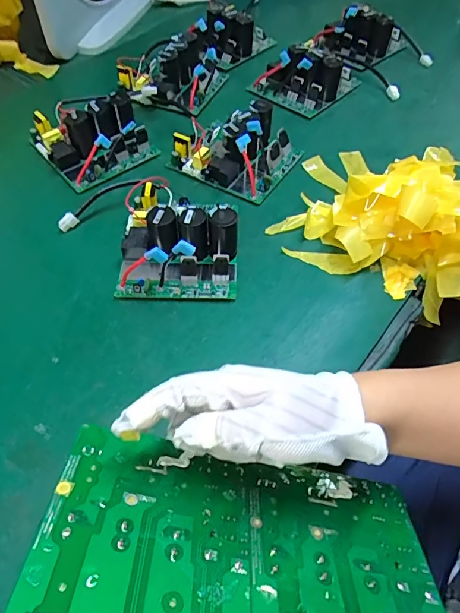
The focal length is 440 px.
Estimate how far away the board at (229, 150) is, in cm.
55.1
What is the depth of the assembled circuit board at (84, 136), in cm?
56.5
